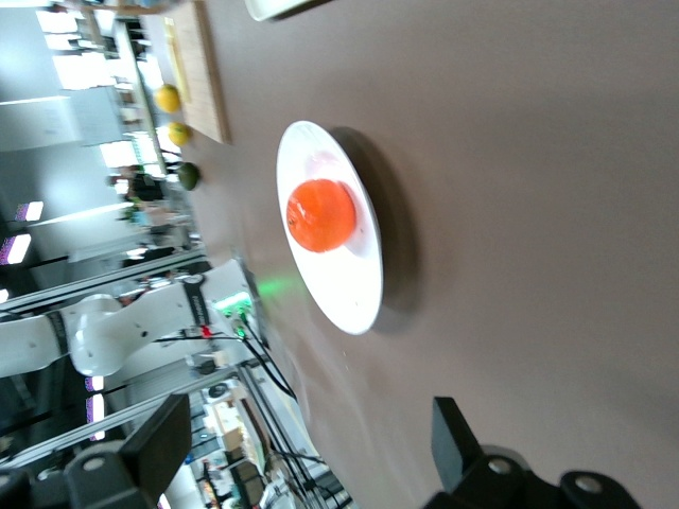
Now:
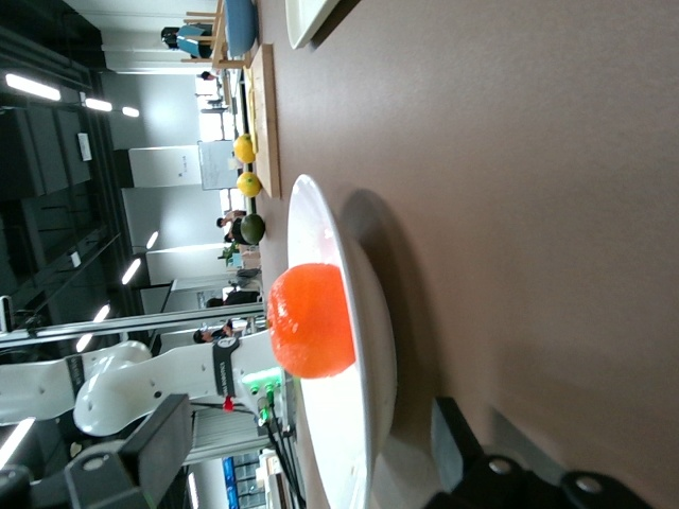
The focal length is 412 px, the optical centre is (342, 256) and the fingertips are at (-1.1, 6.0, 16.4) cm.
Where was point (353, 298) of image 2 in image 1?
[362, 187]
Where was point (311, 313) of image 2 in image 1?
[323, 208]
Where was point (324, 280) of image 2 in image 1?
[329, 187]
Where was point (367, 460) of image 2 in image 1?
[381, 282]
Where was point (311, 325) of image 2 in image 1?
[324, 215]
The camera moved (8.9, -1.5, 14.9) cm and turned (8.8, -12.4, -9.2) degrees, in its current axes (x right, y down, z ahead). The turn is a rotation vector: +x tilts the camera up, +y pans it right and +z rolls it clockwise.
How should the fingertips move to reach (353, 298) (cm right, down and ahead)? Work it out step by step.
Same point in image 1: (362, 187)
Lens distortion: small
With the camera's turn undone = (362, 187) rotated by (-8.8, 12.4, 9.2) degrees = (459, 261)
Parallax in x = 459 - 353 = 106 px
Pixels from centre = 459 - 342 = 117 px
Depth = (focal length * move right - pixels from centre * move ahead) / parallax = (412 * 8.9 - 117 * 14.9) / 106 = (3666.8 - 1743.3) / 106 = 1923.5 / 106 = 18.1 cm
Right of the camera = (x - centre x) * depth / focal length = (353 - 342) * 18.1 / 412 = 0.5 cm
Down from the camera = (y - centre y) * depth / focal length = (298 - 256) * 18.1 / 412 = 1.8 cm
Offset = (right, down, depth) - fingertips = (0.5, 1.8, 18.1) - (-1.1, 6.0, 16.4) = (1.6, -4.2, 1.7) cm
Between the fingers? no
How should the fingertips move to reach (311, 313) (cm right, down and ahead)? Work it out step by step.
Same point in image 1: (323, 208)
Lens distortion: small
With the camera's turn undone = (323, 208) rotated by (-8.8, 12.4, 9.2) degrees = (415, 276)
Parallax in x = 415 - 311 = 104 px
Pixels from centre = 415 - 342 = 73 px
Depth = (focal length * move right - pixels from centre * move ahead) / parallax = (412 * 8.9 - 73 * 14.9) / 104 = (3666.8 - 1087.7) / 104 = 2579.1 / 104 = 24.8 cm
Right of the camera = (x - centre x) * depth / focal length = (311 - 342) * 24.8 / 412 = -1.9 cm
Down from the camera = (y - centre y) * depth / focal length = (313 - 256) * 24.8 / 412 = 3.4 cm
Offset = (right, down, depth) - fingertips = (-1.9, 3.4, 24.8) - (-1.1, 6.0, 16.4) = (-0.8, -2.6, 8.4) cm
Between the fingers? no
